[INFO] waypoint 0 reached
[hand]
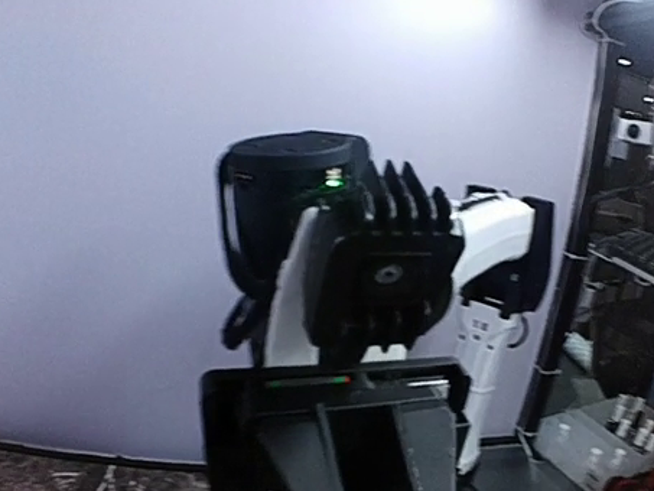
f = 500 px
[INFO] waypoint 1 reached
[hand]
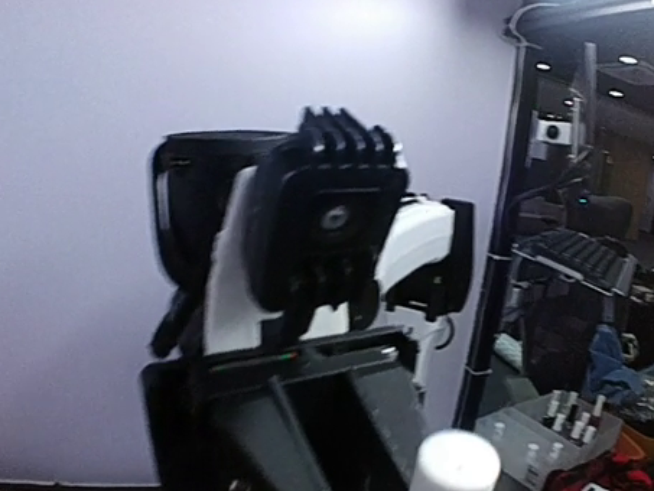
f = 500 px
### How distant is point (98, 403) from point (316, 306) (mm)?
655 millimeters

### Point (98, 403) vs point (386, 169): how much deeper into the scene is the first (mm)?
538 millimeters

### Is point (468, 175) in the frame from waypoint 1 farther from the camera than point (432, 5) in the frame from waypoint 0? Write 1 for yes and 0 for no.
1

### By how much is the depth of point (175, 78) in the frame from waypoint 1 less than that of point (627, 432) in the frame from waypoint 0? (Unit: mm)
147 millimeters

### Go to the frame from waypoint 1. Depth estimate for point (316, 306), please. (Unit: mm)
142 millimeters

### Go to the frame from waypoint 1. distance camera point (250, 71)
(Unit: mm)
625 millimeters

